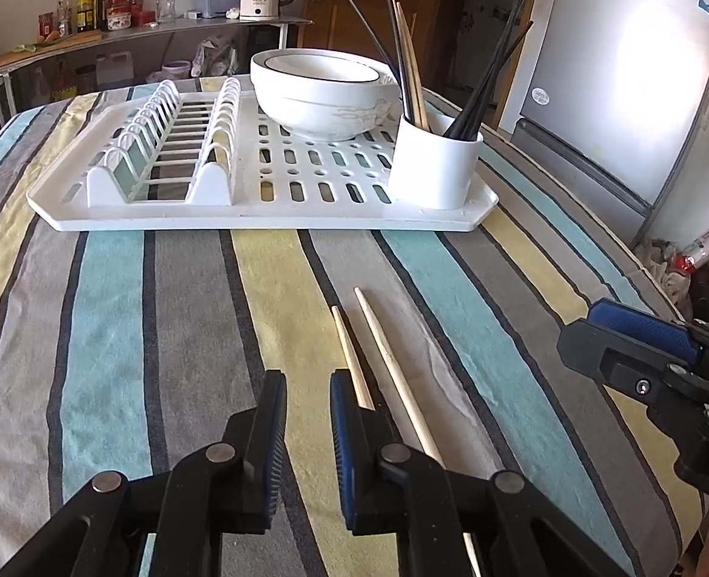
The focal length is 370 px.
Q1. Of pixel column 356, row 236 and pixel column 130, row 382, which one is farther from the camera?
A1. Pixel column 356, row 236.

Q2. If you measured from the camera, would pixel column 455, row 269 or pixel column 408, row 11 be closer?
A2. Pixel column 455, row 269.

Q3. the depth at pixel column 319, row 500?
A3. 0.134m.

Q4. If I'm looking through this camera, how far away is pixel column 156, row 44?
A4. 1.171m.

Q5. What's the camera's distance to pixel column 454, row 25?
A5. 2.666m.

Q6. For the log: distance between pixel column 156, row 44 and pixel column 455, row 269?
A6. 1.640m.

Q7. I need the actual distance from pixel column 408, row 11 to pixel column 319, row 500, not the on-screen one.
A7. 1.978m.

